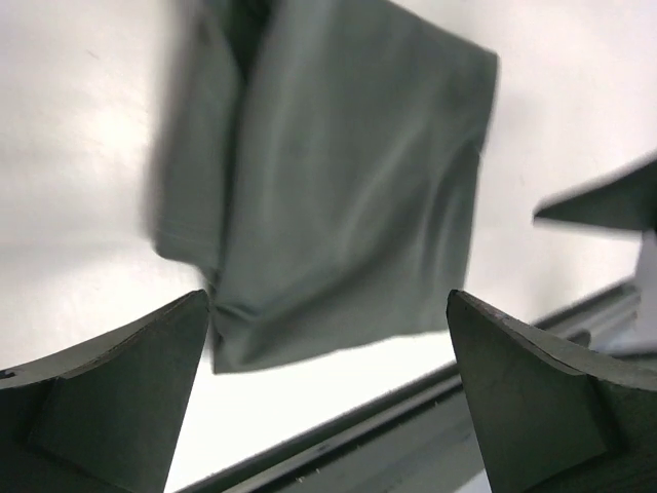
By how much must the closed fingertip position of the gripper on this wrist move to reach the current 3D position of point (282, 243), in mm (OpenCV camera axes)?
(-23, -22, 60)

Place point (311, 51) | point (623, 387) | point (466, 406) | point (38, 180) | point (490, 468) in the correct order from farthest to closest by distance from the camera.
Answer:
point (466, 406) > point (311, 51) > point (38, 180) > point (490, 468) > point (623, 387)

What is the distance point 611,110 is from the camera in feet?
1.484

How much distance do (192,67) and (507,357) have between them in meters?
0.181

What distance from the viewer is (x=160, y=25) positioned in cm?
17.7

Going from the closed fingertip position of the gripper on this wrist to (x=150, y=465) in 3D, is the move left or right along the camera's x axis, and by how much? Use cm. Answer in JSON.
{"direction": "left", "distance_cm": 4.5}

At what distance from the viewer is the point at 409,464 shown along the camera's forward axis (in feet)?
1.222

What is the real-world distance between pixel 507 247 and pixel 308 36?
0.285m

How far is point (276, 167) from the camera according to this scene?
0.639 ft

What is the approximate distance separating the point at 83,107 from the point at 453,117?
0.723 ft

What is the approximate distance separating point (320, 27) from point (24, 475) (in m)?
0.204

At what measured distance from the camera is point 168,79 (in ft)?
0.603

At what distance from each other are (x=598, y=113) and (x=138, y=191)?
0.474m

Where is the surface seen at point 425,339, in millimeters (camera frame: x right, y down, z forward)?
(81, 74, 346)

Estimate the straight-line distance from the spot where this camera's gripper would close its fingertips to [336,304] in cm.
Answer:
9.2

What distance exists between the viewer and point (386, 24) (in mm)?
229

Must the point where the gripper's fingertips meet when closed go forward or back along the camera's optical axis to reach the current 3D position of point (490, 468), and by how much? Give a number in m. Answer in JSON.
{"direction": "back", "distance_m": 0.038}

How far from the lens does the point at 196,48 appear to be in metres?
0.187

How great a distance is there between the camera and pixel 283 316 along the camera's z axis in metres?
0.228

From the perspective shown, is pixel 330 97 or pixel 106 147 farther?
pixel 330 97

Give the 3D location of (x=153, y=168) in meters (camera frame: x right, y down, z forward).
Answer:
(-0.084, -0.040, 0.189)

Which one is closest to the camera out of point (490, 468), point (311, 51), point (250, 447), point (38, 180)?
point (490, 468)

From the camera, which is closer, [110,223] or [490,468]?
[490,468]

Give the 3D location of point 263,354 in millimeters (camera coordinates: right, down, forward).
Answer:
(-38, 56, 222)

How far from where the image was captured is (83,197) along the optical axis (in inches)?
6.90

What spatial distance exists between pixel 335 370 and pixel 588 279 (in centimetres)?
41.7

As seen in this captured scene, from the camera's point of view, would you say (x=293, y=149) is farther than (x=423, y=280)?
No
